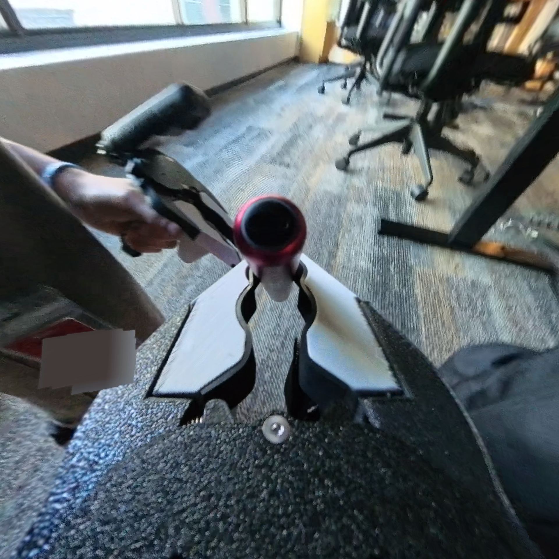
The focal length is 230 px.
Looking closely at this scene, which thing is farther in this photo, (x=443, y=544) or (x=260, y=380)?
(x=260, y=380)

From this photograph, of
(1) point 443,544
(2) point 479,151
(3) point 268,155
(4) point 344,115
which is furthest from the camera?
(4) point 344,115

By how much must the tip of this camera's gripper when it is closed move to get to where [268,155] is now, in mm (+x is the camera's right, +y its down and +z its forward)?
(-60, -659, 1118)

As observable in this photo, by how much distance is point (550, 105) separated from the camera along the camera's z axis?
544 mm

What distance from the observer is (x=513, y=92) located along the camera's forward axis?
2948 mm

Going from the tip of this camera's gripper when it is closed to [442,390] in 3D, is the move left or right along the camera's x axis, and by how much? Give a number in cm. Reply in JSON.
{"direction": "right", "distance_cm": 4.5}

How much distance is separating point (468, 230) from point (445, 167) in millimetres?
764

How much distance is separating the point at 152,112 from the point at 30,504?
1.936ft

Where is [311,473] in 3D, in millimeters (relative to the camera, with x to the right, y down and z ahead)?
(6, 37, 45)

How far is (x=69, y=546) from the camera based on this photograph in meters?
0.037

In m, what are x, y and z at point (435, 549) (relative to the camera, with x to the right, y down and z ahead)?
(0.025, 0.042, 0.037)

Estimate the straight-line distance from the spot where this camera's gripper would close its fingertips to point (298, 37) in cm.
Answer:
471.3

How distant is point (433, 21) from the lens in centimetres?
90.9

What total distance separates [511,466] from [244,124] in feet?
6.123

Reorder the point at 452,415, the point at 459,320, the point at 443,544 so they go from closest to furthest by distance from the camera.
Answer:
the point at 443,544, the point at 452,415, the point at 459,320

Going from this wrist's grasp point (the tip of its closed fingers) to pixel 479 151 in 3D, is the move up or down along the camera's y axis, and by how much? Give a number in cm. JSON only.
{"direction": "up", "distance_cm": 81.1}

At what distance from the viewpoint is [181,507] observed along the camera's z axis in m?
0.041

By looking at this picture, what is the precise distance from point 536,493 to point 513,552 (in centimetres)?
25.4

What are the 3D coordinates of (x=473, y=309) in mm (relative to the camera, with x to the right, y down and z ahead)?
(556, 85, 672)

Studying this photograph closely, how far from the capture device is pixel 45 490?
375 millimetres

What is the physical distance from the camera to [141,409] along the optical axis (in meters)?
0.059

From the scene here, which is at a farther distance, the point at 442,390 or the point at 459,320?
the point at 459,320

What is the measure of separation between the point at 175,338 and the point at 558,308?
3.477 feet

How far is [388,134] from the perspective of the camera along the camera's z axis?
1.122m

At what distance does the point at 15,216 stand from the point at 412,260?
90.0 centimetres

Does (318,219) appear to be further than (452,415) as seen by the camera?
Yes

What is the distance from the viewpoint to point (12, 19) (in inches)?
37.39
